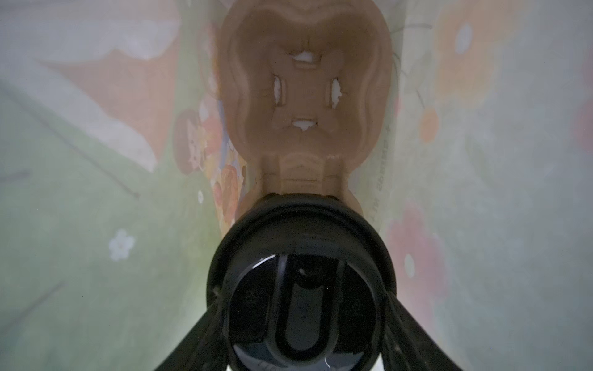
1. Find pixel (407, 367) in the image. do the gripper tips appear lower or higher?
higher
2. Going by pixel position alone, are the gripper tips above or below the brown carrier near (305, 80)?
below
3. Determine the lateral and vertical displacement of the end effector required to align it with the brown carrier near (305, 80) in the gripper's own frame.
right: 0.2 centimeters / up: 8.1 centimeters
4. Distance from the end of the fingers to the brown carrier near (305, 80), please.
approximately 13.3 centimeters
